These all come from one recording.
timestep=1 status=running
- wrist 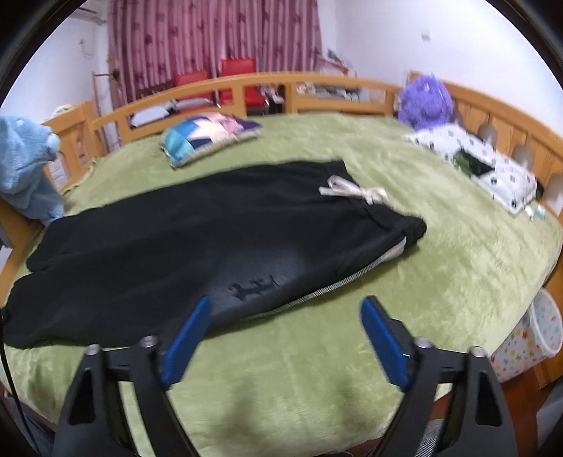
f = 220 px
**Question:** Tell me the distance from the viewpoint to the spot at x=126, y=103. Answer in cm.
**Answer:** 155.3

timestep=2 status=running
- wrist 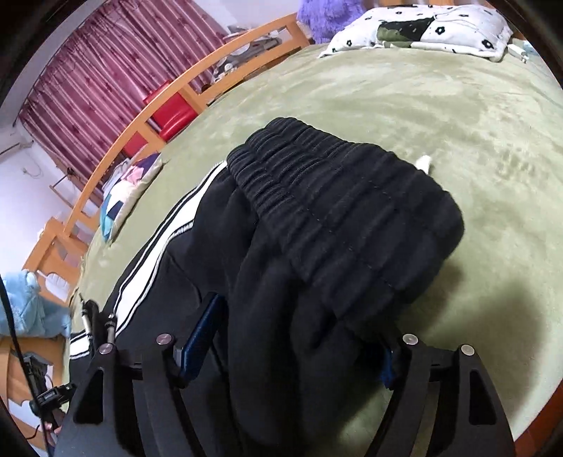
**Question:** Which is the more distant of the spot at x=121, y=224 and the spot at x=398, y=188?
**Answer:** spot at x=121, y=224

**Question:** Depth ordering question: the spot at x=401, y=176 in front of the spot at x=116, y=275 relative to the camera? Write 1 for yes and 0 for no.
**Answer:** 1

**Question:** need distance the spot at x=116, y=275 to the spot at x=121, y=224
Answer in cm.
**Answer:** 31.3

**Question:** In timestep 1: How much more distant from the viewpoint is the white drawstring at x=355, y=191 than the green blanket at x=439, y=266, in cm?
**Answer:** 10.9

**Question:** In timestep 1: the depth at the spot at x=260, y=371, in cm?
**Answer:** 19.9

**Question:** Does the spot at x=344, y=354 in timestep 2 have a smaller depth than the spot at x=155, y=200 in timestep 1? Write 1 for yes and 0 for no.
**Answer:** 1

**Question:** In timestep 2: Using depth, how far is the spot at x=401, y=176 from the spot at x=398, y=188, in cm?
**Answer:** 0.7

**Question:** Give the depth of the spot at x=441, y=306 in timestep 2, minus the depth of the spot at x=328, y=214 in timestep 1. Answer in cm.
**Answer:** -26.3

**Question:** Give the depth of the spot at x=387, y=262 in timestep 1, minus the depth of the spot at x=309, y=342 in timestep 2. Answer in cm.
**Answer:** 21.8

